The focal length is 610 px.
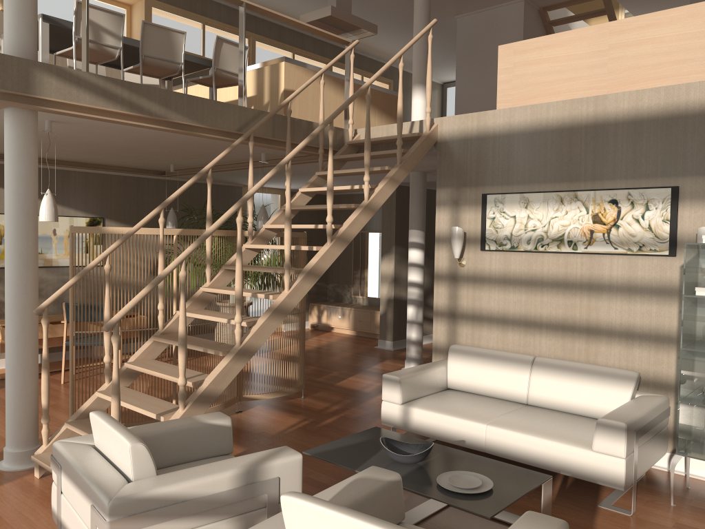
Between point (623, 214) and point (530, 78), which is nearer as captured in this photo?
point (623, 214)

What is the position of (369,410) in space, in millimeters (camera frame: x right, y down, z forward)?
(156, 1355, 5654)

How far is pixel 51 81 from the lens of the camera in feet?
13.2

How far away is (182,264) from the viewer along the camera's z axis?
11.9ft

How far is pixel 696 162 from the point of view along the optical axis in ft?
13.7

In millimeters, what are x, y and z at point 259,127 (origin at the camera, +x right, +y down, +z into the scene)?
(-796, -1166, 5210)

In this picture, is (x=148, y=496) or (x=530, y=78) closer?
(x=148, y=496)

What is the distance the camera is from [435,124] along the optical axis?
555 cm

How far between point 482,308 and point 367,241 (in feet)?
17.4

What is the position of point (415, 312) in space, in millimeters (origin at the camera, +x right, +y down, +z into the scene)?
(755, 574, 7322)

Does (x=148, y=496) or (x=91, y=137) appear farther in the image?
(x=91, y=137)

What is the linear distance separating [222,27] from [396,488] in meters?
8.24

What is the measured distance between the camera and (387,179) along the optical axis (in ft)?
16.6

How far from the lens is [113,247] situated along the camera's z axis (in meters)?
4.27

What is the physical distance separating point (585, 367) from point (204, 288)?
9.43 ft

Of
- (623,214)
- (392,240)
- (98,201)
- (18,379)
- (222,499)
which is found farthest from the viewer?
(392,240)

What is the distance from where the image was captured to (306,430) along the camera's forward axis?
5.03 metres

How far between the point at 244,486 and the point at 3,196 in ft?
19.3

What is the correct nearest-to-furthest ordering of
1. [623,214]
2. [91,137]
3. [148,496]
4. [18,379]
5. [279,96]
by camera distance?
[148,496], [18,379], [623,214], [91,137], [279,96]

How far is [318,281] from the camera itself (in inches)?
431

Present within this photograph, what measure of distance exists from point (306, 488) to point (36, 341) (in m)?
2.09

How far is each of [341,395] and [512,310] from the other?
2046mm

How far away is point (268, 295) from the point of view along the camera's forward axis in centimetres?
426
